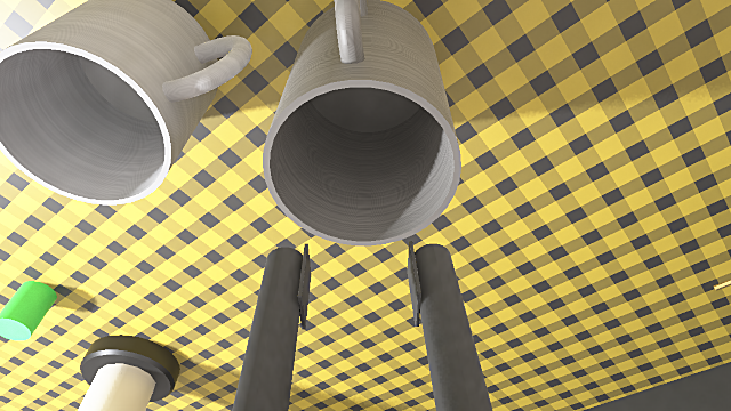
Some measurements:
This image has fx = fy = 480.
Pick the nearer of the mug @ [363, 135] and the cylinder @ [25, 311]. That's the mug.
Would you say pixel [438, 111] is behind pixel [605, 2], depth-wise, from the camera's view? no
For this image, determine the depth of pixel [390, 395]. Depth: 20.3 inches.
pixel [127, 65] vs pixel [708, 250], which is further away Pixel [708, 250] is further away.
